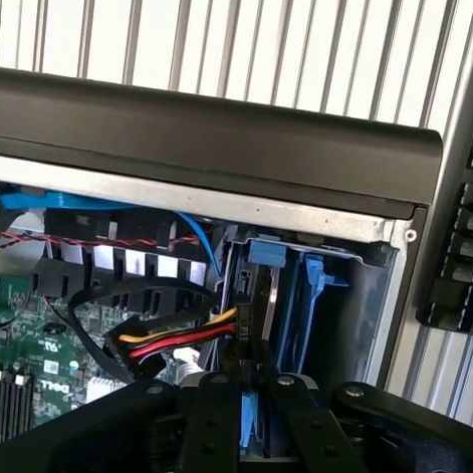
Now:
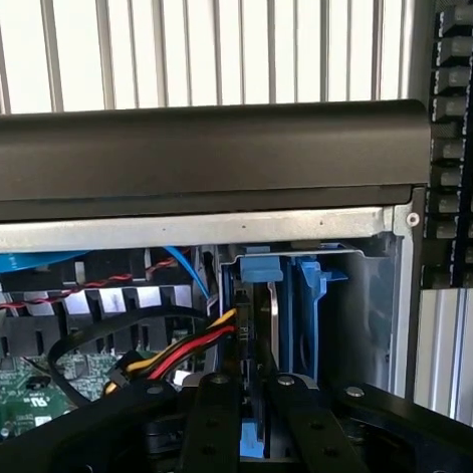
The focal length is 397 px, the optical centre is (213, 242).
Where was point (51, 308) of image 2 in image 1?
[81, 256]
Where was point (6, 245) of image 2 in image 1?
[59, 184]
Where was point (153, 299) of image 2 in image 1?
[170, 270]
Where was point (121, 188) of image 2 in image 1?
[161, 155]
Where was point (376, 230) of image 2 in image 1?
[374, 238]
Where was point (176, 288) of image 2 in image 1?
[192, 264]
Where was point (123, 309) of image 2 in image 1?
[142, 273]
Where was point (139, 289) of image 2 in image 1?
[160, 257]
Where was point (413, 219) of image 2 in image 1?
[410, 235]
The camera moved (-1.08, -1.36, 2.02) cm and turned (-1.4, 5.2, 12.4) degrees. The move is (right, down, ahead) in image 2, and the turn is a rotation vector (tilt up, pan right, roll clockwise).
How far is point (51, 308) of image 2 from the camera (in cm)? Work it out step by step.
Same point in image 1: (81, 256)
Lens distortion: small
Without the rotation = (81, 256) rotated by (1.4, -5.2, -12.4) degrees = (45, 280)
Parallax in y = 280 - 308 = -28 px
Pixels from centre = 280 - 242 = 38 px
Depth = (focal length * move down - pixels from centre * move ahead) / parallax = (397 * (-1.36) - 38 * 2.02) / (-28) = (-539.92 - 76.76) / (-28) = -616.68 / (-28) = 22.0 cm
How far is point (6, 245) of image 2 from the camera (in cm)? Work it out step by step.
Same point in image 1: (59, 184)
Lens distortion: small
Without the rotation = (59, 184) rotated by (1.4, -5.2, -12.4) degrees = (5, 212)
Parallax in y = 212 - 245 = -33 px
Pixels from centre = 212 - 242 = -30 px
Depth = (focal length * move down - pixels from centre * move ahead) / parallax = (397 * (-1.36) - (-30) * 2.02) / (-33) = (-539.92 - (-60.6)) / (-33) = -479.32 / (-33) = 14.5 cm
